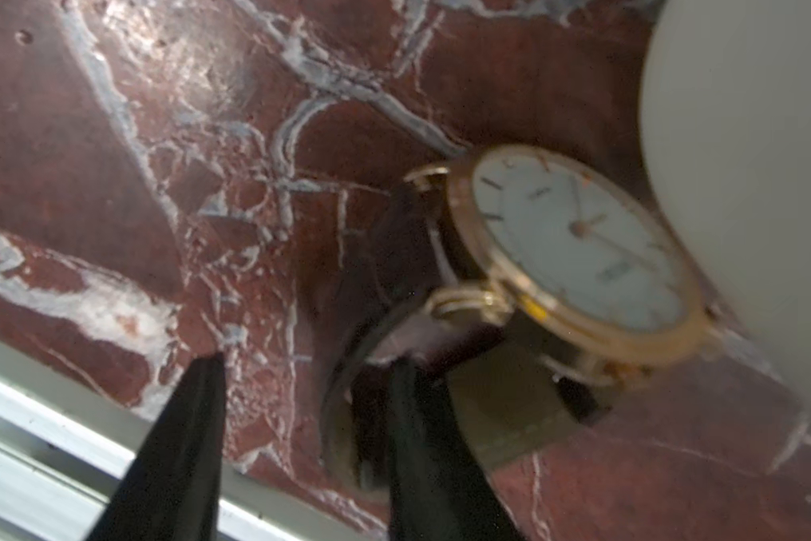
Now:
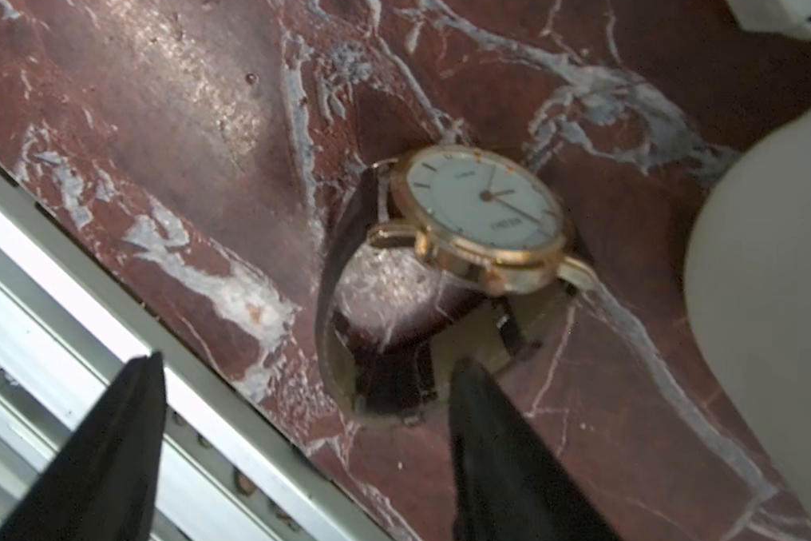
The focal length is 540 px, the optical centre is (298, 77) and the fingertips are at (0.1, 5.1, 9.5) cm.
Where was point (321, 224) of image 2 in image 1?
[171, 199]
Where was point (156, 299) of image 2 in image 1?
[12, 335]
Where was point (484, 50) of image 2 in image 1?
out of view
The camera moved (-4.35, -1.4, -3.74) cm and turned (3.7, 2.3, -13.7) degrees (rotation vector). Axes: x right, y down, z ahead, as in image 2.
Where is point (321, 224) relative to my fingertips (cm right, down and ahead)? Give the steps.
Same point in image 1: (171, 199)
Lens distortion: small
Corrected for the turn = (171, 199) rotated by (-3.7, -2.3, 13.7) degrees = (116, 200)
Disparity in x = 116 - 321 = -205 px
Pixels from centre = 116 - 298 = -182 px
Depth = (focal length * move right - pixels from centre * move ahead) / disparity = (540 * (-4.35) - (-182) * (-3.74)) / (-205) = (-2349 - 680.68) / (-205) = -3029.68 / (-205) = 14.8 cm
Right of the camera ~ 0.6 cm
Down from the camera ~ 3.8 cm
Offset = (right, down, depth) - fingertips = (0.6, 3.8, 14.8) - (0.1, 5.1, 9.5) = (0.5, -1.3, 5.3) cm
Would closing now pinch that exact spot? no
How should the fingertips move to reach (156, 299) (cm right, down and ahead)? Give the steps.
Same point in image 1: (12, 335)
Lens distortion: small
Corrected for the turn = (12, 335) rotated by (-3.7, -2.3, 13.7) degrees = (-86, 303)
Disparity in x = -86 - 156 = -242 px
Pixels from centre = -86 - 298 = -384 px
Depth = (focal length * move right - pixels from centre * move ahead) / disparity = (540 * (-4.35) - (-384) * (-3.74)) / (-242) = (-2349 - 1436.16) / (-242) = -3785.16 / (-242) = 15.6 cm
Right of the camera ~ -4.1 cm
Down from the camera ~ 6.0 cm
Offset = (right, down, depth) - fingertips = (-4.1, 6.0, 15.6) - (0.1, 5.1, 9.5) = (-4.2, 0.9, 6.1) cm
Would closing now pinch that exact spot? no
